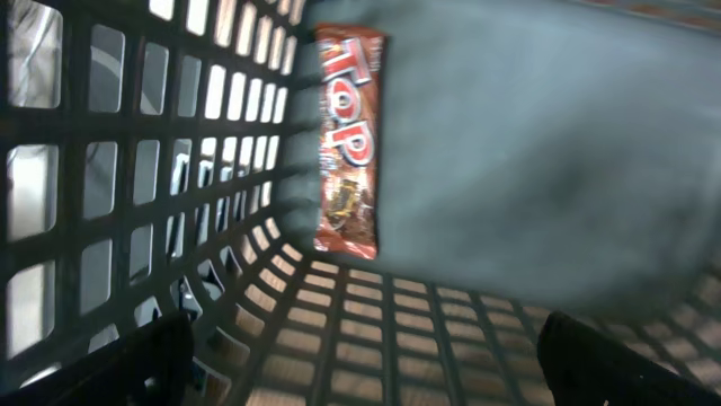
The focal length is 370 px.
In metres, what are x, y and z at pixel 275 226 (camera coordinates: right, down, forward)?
(-0.070, 0.018, 0.294)

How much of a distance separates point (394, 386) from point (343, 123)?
0.583 ft

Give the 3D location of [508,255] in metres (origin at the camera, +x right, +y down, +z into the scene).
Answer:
(0.122, 0.043, 0.306)

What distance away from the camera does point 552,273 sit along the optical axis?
0.308 meters

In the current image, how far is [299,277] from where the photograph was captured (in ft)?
0.884

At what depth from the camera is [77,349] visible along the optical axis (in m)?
0.128

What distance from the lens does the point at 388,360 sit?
21.0 cm

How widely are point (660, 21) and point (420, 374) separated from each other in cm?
29.0

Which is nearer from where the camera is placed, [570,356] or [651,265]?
[570,356]

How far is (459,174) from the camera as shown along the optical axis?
296mm

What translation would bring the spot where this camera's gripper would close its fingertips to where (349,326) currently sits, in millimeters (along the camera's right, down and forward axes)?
(-7, 44, 135)

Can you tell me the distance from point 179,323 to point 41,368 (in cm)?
6.7

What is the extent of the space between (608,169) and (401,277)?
0.620 ft

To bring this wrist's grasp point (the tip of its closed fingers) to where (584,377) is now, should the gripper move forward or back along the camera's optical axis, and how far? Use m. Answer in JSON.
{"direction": "back", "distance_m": 0.019}

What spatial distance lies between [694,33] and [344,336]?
0.323 metres

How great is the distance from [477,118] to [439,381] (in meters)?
0.191

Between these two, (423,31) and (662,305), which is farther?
(662,305)

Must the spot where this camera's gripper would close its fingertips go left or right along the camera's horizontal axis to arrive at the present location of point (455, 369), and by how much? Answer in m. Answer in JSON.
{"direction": "right", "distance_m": 0.056}

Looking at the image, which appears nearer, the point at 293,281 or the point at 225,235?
the point at 225,235

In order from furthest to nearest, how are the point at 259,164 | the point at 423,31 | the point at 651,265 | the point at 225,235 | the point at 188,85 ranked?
the point at 651,265 > the point at 423,31 > the point at 259,164 > the point at 225,235 > the point at 188,85

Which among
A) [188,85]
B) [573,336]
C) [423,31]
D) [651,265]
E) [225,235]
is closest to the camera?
[573,336]

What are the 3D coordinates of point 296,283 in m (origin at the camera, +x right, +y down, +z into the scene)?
(-0.047, 0.057, 0.260)

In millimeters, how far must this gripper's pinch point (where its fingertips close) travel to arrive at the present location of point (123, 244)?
105

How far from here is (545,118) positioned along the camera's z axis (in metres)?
0.286

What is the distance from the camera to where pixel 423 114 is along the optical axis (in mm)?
287

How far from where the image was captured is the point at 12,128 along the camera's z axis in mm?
93

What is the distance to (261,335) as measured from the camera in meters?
0.205
